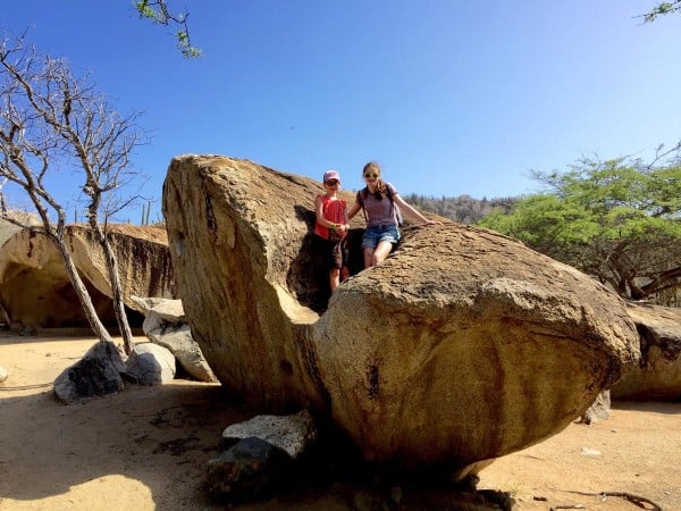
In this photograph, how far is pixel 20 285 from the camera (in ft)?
41.6

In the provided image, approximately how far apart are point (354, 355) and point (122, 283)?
348 inches

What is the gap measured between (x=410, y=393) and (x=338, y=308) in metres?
0.67

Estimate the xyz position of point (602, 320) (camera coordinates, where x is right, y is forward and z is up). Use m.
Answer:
(1.39, 2.68, -0.35)

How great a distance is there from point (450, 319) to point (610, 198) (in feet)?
38.4

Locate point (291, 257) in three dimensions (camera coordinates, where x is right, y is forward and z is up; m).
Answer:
(-0.39, 4.04, -0.01)

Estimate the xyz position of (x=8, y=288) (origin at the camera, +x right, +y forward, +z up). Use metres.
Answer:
(-8.27, 12.57, -0.83)

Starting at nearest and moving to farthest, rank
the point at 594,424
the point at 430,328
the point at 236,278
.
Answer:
the point at 430,328
the point at 236,278
the point at 594,424

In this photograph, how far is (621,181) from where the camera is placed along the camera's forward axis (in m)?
12.4

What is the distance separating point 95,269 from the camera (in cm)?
1024

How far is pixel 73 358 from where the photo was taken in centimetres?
866

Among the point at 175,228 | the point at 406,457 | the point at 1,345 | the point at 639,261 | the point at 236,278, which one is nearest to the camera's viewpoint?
the point at 406,457

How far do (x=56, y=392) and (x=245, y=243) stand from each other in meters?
3.37

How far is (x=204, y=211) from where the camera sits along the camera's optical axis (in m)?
4.16

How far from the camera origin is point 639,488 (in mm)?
4160

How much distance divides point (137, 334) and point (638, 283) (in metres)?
15.0

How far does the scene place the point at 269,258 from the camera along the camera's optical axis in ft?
12.5

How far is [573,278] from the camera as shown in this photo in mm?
2840

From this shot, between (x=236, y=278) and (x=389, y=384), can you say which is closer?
(x=389, y=384)

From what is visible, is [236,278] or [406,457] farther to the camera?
[236,278]

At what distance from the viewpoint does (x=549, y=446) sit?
533 cm

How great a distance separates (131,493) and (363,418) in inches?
68.9

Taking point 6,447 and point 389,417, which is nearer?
point 389,417
